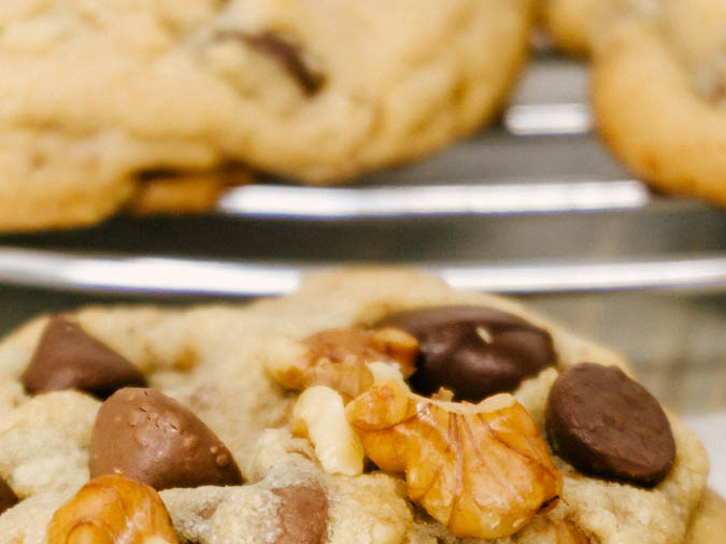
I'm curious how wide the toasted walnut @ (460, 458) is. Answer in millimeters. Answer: Something like 13 mm.
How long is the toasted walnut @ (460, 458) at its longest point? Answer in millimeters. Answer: Looks like 21 mm.
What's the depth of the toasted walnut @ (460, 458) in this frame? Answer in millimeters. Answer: Roughly 197 mm.
